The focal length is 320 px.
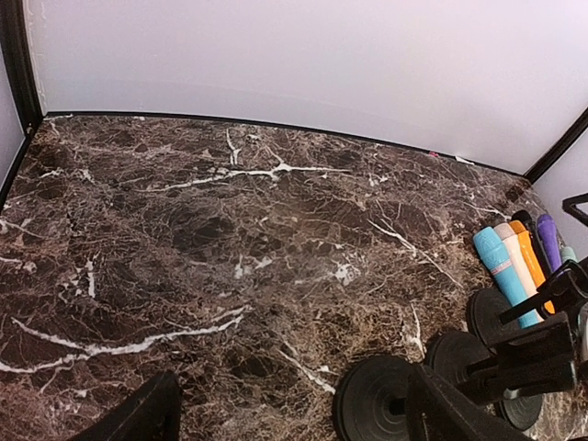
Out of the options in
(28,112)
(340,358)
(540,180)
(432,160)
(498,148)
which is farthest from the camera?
(540,180)

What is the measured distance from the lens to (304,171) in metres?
0.43

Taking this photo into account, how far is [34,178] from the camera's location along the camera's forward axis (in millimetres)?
292

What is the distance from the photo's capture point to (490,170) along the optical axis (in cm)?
63.6

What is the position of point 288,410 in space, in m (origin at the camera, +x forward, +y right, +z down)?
(0.245, 0.002, 0.166)

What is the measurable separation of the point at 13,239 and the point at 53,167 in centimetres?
10.6

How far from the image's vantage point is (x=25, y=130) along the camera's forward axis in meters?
0.34

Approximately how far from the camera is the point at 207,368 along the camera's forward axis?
24.7 cm

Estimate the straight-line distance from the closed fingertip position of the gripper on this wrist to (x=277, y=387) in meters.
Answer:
0.19

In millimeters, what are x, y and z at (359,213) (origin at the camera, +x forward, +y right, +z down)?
(410, 97, -11)

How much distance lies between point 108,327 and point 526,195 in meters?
0.89

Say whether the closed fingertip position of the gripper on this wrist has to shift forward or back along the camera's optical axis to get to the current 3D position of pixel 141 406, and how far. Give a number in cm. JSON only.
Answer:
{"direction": "back", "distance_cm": 2.5}

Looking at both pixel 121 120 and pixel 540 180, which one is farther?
pixel 540 180

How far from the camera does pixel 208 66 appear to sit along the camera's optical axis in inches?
15.51

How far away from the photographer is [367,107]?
502 mm

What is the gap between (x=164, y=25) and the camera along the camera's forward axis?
12.93 inches

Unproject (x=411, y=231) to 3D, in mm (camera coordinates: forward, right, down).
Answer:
(422, 176, 14)

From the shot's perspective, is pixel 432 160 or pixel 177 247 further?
pixel 432 160

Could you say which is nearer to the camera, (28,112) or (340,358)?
(340,358)

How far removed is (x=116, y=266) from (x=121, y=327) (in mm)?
61

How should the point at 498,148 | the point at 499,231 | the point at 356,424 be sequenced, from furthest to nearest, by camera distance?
the point at 498,148
the point at 499,231
the point at 356,424

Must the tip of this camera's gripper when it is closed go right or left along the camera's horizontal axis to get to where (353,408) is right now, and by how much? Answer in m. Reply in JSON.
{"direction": "right", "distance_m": 0.058}

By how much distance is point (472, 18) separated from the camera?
14.36 inches

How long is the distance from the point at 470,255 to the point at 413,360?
22.0 cm

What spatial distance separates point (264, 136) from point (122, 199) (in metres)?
0.22

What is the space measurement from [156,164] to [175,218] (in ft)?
0.27

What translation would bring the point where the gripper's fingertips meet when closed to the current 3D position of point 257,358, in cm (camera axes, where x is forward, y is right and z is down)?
(17.4, -2.8, 6.9)
